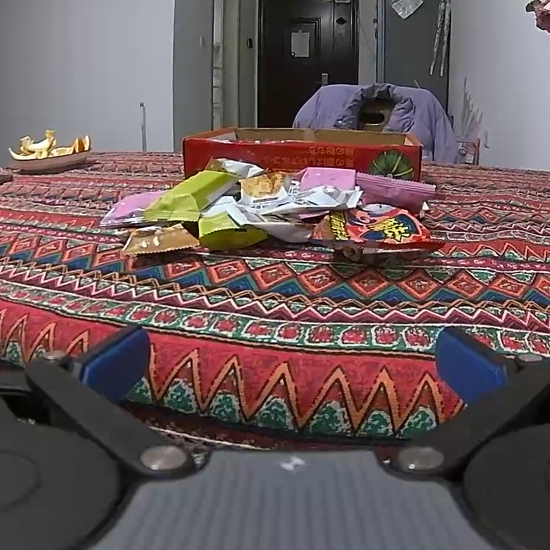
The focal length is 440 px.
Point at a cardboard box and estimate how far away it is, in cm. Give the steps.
Location: (291, 150)
Edge pixels: (183, 152), (421, 155)
Apparent span = sqrt((421 - 183)^2 + (155 - 152)^2) = 238 px
Real span: about 32.2 cm
Distance = focal length * real span / apparent span = 440 * 32.2 / 238 = 59.5 cm
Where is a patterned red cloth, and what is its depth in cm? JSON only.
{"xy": [271, 336], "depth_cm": 23.1}
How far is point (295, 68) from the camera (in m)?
4.873
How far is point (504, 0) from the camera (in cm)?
158.3
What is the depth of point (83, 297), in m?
0.272
